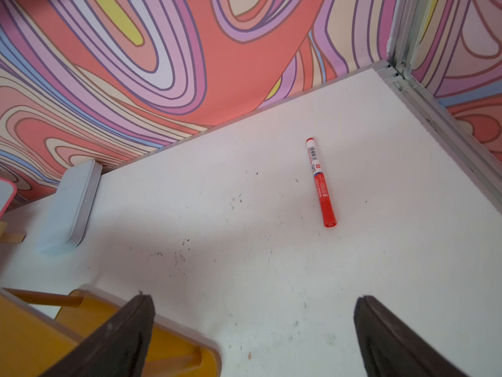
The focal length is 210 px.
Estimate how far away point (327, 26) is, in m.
0.38
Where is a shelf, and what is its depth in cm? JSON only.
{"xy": [16, 329], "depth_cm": 17.8}
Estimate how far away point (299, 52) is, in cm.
40.3
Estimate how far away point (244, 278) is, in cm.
28.9
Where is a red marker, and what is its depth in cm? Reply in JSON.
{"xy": [322, 184], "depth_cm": 31.0}
